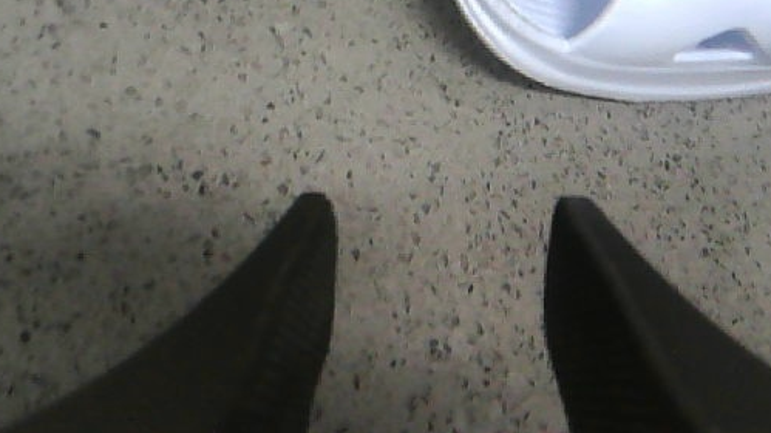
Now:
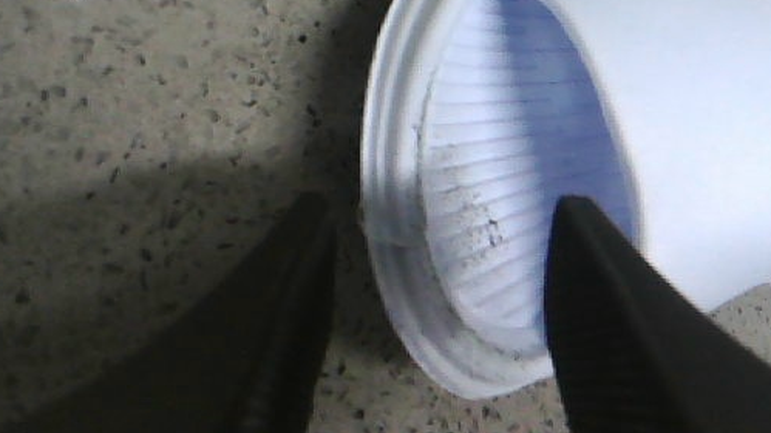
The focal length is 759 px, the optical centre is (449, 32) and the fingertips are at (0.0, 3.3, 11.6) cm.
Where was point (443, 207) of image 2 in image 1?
out of view
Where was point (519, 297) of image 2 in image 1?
[552, 21]
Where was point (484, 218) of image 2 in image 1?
out of view
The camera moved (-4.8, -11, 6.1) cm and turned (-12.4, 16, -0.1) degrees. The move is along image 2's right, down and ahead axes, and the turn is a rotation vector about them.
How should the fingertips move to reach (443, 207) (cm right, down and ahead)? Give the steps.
Match in image 1: out of view, so can't triangulate
Depth ≈ 14.0 cm
Right of the camera = (x − centre x) × depth / focal length = (443 − 449) × 14.0 / 759 = -0.1 cm
Down from the camera = (y − centre y) × depth / focal length = (207 − 32) × 14.0 / 759 = 3.2 cm
From the fingertips = (right, down, depth) − fingertips = (-0.1, 3.2, 14.0) − (0.0, 3.3, 11.6) = (-0.1, -0.1, 2.4) cm
Would closing now pinch that exact spot? no
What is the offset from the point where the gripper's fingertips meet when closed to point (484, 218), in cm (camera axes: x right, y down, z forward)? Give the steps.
Match in image 1: out of view, so can't triangulate
Depth ≈ 14.8 cm
Right of the camera = (x − centre x) × depth / focal length = (484 − 449) × 14.8 / 759 = 0.7 cm
Down from the camera = (y − centre y) × depth / focal length = (218 − 32) × 14.8 / 759 = 3.6 cm
From the fingertips = (right, down, depth) − fingertips = (0.7, 3.6, 14.8) − (0.0, 3.3, 11.6) = (0.7, 0.3, 3.2) cm
Would closing now pinch that exact spot? no
